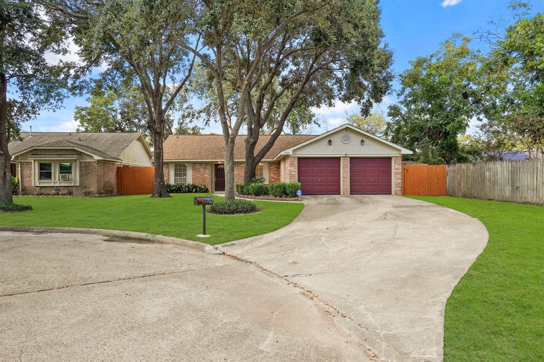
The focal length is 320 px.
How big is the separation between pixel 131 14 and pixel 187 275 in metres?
8.87

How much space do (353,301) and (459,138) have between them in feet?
152

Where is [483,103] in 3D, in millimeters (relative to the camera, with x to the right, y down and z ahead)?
(15658, -5732, 23641)

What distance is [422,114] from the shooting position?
2580 centimetres

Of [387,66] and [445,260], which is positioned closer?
[445,260]

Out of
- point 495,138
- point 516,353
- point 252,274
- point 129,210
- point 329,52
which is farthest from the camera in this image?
point 495,138

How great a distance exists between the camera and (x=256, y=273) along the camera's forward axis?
5.55m

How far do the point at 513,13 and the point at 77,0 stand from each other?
24.4m

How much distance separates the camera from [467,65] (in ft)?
78.6

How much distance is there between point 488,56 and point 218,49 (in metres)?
19.8

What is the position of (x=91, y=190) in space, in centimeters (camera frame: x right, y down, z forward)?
(-1244, 64, 2198)

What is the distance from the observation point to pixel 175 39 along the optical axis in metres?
12.6

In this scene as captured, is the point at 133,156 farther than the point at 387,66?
Yes

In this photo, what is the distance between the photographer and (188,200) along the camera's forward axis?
1723 cm

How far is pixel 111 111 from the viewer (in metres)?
38.5

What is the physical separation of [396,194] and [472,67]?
12044 millimetres

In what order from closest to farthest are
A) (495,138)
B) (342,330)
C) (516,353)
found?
(516,353), (342,330), (495,138)

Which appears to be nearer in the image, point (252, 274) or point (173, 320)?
point (173, 320)

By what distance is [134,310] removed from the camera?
3.80 metres

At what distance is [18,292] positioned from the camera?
14.2 ft

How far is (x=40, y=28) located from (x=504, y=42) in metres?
25.2

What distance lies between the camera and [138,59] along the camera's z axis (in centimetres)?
1312

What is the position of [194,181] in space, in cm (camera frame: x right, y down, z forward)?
(-624, 6, 2572)
